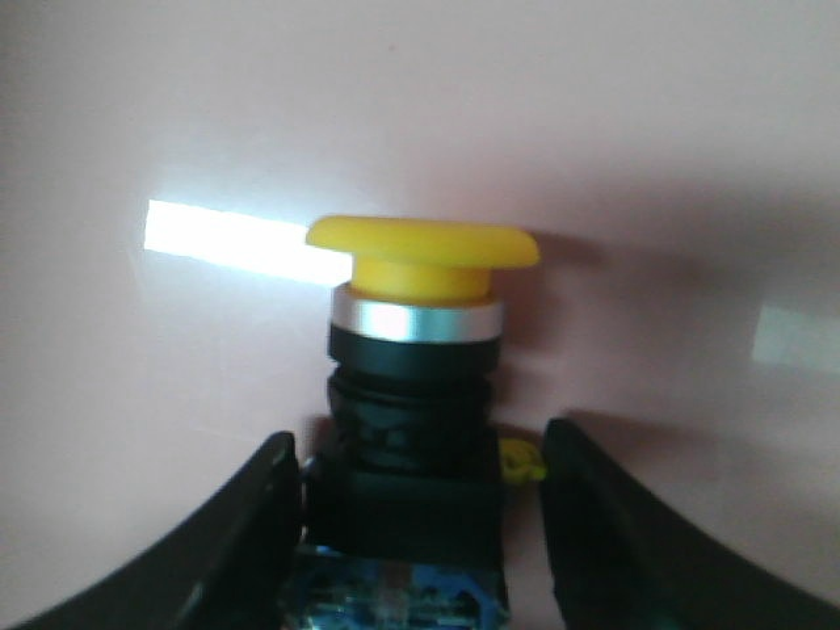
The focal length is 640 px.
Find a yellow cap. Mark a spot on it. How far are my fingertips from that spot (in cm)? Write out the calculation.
Where the fingertips would meet: pixel (432, 477), depth ≈ 11.7 cm
Yellow cap: pixel (415, 261), depth ≈ 9.4 cm
Forward = object depth - fingertip depth = 9.4 - 11.7 = -2.3 cm
Right of the fingertips ≈ -0.3 cm
Down from the fingertips ≈ -3.7 cm
Total distance = sqrt(forward^2 + right^2 + down^2) = sqrt((-2.3)^2 + (-0.3)^2 + (-3.7)^2) = 4.4 cm
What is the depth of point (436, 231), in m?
0.09
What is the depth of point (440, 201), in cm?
13.0
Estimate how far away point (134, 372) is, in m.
0.14
